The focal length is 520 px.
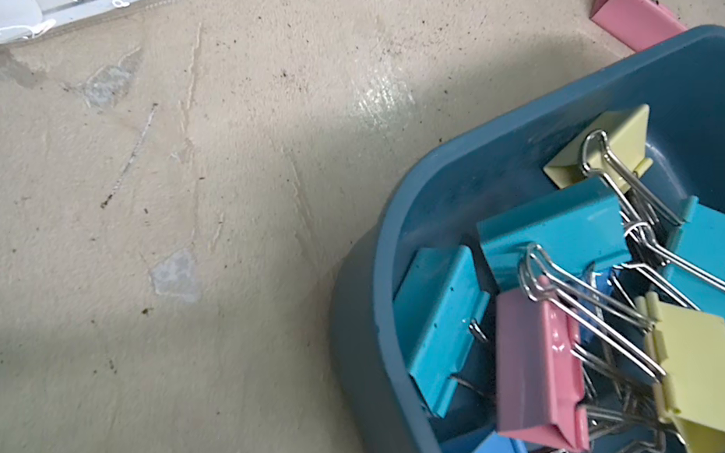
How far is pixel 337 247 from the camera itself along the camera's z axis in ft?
0.633

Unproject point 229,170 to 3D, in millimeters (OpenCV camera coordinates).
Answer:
(-48, -19, 184)

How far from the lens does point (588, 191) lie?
0.205 metres

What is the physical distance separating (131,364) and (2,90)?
9.0 cm

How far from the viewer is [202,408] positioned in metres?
0.162

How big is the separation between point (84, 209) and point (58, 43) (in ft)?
0.177

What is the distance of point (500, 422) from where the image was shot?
7.37 inches

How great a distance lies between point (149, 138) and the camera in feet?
0.577

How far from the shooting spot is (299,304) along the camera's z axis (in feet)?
0.597

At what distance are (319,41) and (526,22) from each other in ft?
0.381

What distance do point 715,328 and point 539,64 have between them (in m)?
0.134

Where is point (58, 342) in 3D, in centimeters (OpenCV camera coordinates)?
(-8.9, 3.2, 15.1)

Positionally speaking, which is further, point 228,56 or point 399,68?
point 399,68

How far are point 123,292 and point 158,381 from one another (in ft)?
0.092

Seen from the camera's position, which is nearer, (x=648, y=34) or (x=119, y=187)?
(x=119, y=187)

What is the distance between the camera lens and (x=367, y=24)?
22.5 centimetres

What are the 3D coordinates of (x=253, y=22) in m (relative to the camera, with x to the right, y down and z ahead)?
(-0.043, -0.075, 0.203)

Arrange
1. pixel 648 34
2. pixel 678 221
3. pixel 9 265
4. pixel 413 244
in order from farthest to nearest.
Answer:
pixel 648 34
pixel 678 221
pixel 413 244
pixel 9 265

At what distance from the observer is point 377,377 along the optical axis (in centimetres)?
13.7

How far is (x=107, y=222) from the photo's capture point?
0.539 feet

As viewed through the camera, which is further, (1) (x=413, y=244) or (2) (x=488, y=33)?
(2) (x=488, y=33)

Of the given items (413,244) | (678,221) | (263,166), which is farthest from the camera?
(678,221)

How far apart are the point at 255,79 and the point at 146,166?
0.170ft
